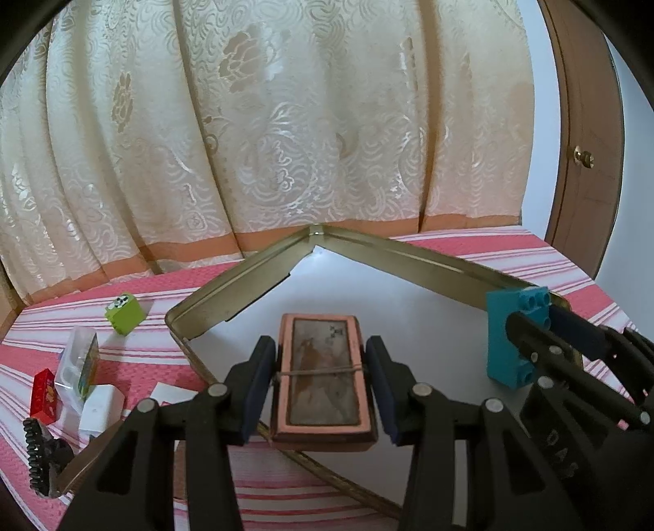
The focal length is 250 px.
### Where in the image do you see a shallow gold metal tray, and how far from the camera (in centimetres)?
x=245, y=281, 23 cm

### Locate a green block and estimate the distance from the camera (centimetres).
x=124, y=312, 22 cm

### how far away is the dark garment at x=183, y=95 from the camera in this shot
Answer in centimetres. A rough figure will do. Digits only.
dark garment not found

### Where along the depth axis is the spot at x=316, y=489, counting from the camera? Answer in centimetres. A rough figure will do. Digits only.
11

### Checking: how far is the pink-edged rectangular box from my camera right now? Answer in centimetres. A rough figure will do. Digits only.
10

